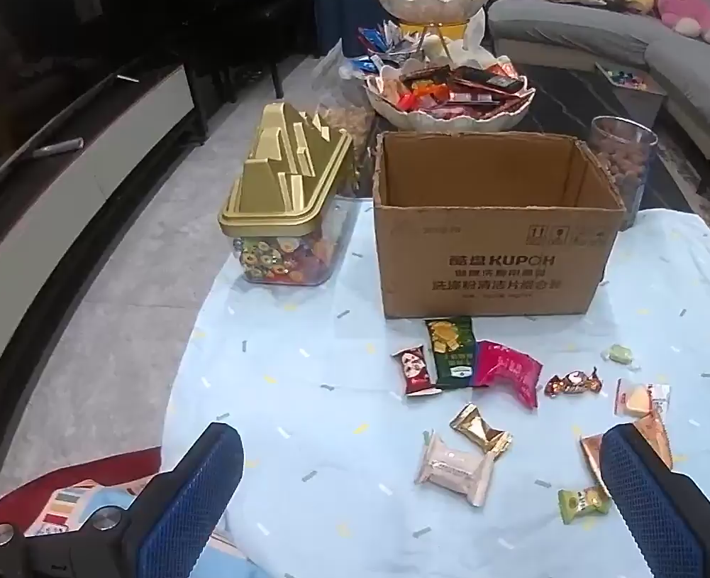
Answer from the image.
Is it more than 30 cm from the camera to the green packet at pixel 450,351? Return a boolean. Answer: True
how far the red packet at pixel 413,373 from the cardboard box at pixel 491,240 Answer: 14.5 cm.
In this picture, how far from the camera is the light blue cloth at pixel 298,331? Answer: 48.5 cm.
quick q: the pink packet at pixel 508,373 under 77 cm from the cam? Return a boolean. Answer: True
Camera distance of the cardboard box at pixel 491,240? Answer: 38.0 cm.
I'd like the distance from the camera to the surface at 73,361. Answer: 105.4 cm.
quick q: the white packet at pixel 454,468 farther from cam than the red packet at pixel 413,373? Return a boolean. Answer: False
Estimate depth: the surface at 522,14. Answer: 160.4 cm.
